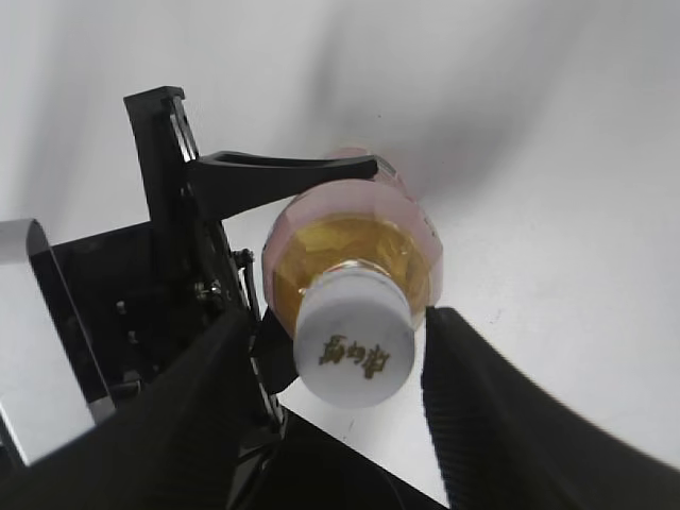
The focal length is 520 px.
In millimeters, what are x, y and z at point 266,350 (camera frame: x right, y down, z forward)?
(-32, 48, 220)

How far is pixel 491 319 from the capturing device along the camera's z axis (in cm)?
32.8

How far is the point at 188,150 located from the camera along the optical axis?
220 mm

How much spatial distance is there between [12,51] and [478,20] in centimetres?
37.5

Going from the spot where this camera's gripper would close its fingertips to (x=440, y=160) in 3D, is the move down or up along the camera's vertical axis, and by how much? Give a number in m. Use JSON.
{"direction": "up", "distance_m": 0.072}

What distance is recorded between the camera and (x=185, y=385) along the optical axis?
0.280 ft

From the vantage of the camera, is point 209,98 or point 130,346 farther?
point 209,98

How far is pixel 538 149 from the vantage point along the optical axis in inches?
11.98

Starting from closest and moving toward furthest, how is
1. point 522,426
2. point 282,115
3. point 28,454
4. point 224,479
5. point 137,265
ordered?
point 522,426 → point 224,479 → point 28,454 → point 137,265 → point 282,115

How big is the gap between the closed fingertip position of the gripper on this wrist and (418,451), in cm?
27.0

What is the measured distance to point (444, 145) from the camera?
0.322 metres

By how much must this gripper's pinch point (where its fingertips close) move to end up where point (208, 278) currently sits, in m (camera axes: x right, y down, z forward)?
(-0.054, -0.008, 0.093)

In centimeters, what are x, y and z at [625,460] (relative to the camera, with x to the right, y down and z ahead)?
(3.5, 2.7, 6.4)

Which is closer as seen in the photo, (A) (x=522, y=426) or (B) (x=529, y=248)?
(A) (x=522, y=426)

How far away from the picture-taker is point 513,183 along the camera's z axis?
0.311m

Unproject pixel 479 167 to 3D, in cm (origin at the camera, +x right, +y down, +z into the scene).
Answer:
(8.3, -4.2, 31.7)

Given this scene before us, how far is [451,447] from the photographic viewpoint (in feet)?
0.319

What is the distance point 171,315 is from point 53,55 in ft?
1.041

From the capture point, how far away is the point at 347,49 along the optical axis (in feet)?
1.098

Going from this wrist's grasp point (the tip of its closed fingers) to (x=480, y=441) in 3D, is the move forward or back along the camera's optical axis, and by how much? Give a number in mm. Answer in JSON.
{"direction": "back", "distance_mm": 42}

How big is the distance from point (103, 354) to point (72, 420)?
4.4 cm

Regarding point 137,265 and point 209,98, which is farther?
point 209,98

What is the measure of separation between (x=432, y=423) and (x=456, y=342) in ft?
0.079

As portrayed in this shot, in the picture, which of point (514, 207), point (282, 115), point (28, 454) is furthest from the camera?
point (282, 115)

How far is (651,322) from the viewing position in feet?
0.974

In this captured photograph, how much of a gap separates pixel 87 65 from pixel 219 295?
288 mm
